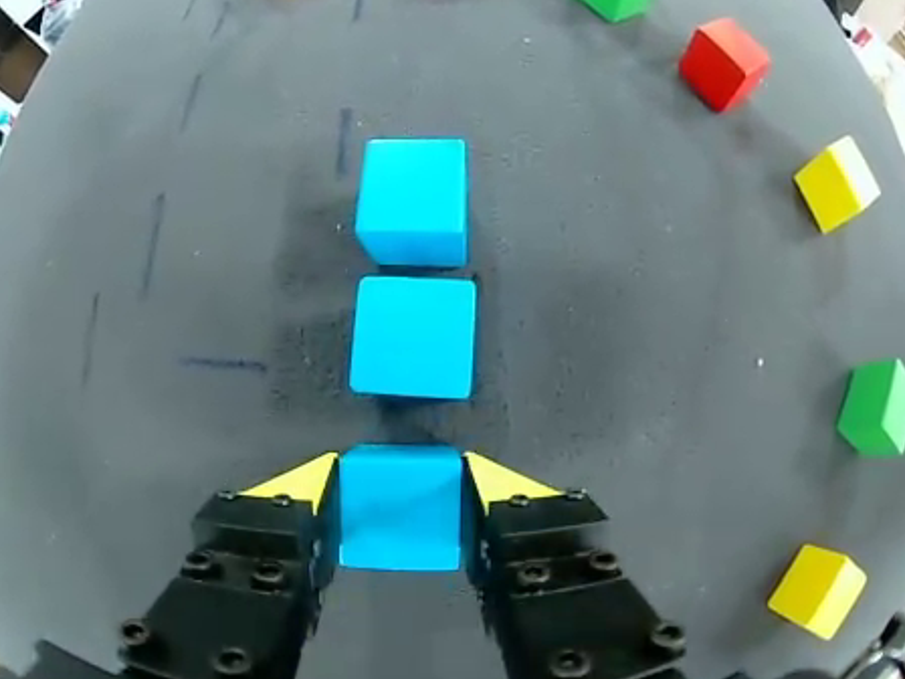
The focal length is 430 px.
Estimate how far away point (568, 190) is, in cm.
14.0
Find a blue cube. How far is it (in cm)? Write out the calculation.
Position in the image: (413, 203)
Edges: (358, 203), (467, 203)
Apparent size = 467 - 358 = 109 px
Real size ≈ 3.0 cm
Distance from the camera = focal length · real size / apparent size = 430 · 3.0 / 109 = 11.8 cm
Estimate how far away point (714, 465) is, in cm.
10.9
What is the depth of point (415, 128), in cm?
15.4
